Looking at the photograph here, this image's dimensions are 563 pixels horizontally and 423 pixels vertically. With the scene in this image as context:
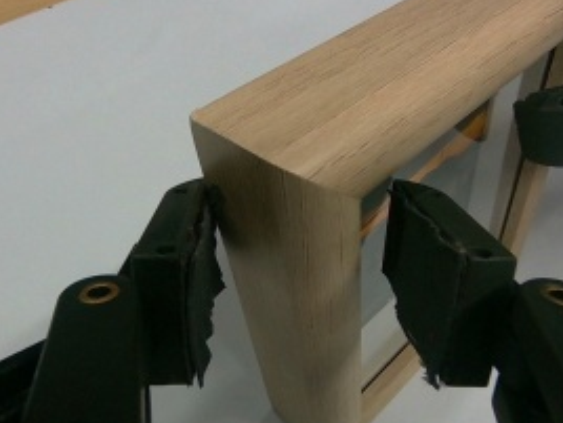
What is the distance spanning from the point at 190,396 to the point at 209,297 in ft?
0.302

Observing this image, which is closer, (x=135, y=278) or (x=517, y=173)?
(x=135, y=278)

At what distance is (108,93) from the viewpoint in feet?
0.818

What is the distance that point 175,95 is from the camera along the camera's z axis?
25.2 centimetres

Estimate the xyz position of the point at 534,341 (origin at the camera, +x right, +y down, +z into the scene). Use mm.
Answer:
(34, 18, 64)

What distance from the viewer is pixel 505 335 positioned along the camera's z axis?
0.075m

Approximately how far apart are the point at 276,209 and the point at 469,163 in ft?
0.234

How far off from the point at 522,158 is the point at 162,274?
0.124 meters

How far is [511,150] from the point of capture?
139 mm

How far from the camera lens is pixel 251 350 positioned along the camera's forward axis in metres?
0.177

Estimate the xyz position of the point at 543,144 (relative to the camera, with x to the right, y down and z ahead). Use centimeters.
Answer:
(6.6, -1.7, 11.7)

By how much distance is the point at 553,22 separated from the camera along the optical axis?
10.1 cm

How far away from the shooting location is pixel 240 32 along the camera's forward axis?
0.291 m

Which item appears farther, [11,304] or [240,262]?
[11,304]

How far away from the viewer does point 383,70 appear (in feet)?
0.289

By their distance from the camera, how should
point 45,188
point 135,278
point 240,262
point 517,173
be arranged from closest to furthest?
point 135,278, point 240,262, point 517,173, point 45,188

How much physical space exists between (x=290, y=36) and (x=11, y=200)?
191 mm

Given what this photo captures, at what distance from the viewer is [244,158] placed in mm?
79

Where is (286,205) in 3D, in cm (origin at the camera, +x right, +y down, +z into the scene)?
(0.1, -0.1, 7.7)

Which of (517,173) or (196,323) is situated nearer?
(196,323)

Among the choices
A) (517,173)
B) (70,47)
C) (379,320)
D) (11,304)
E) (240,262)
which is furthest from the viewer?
(70,47)

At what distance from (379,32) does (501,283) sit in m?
0.057

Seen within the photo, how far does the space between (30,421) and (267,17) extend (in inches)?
11.68
